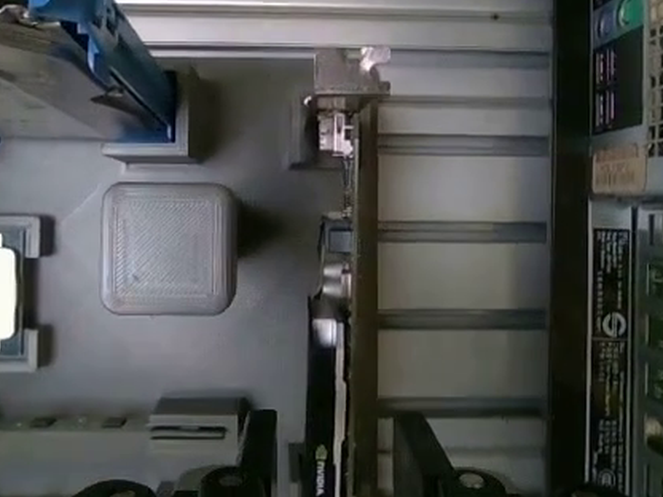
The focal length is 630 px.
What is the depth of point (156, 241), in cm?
13.5
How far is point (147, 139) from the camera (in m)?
0.250
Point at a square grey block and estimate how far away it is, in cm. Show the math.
Position in the image: (169, 233)
Edges: (102, 249), (235, 249)
Span in the image = 235 - 102 = 133 px
Actual span ≈ 2.9 cm
Depth = focal length · actual span / span in the image = 630 · 2.9 / 133 = 13.7 cm
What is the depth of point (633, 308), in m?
0.264
